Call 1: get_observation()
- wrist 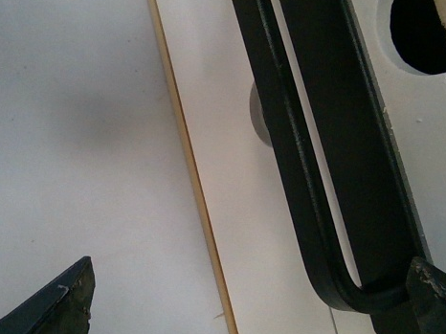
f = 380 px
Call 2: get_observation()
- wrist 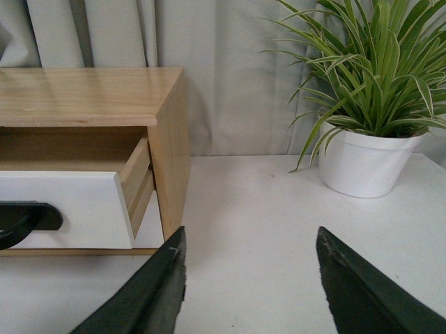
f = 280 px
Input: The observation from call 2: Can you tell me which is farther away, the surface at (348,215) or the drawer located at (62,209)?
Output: the surface at (348,215)
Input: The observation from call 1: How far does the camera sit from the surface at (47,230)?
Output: 22.8 centimeters
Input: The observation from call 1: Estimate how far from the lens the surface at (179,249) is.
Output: 26.2 centimeters
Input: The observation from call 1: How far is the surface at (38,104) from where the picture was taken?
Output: 24.3 centimeters
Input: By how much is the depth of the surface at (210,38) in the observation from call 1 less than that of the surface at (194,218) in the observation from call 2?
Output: 23.9 centimeters
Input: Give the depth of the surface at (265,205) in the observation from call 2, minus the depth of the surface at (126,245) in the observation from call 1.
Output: 24.2 centimeters
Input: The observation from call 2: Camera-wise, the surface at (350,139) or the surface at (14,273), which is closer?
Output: the surface at (14,273)
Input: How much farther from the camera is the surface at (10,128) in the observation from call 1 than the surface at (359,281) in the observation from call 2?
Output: 16.0 centimeters
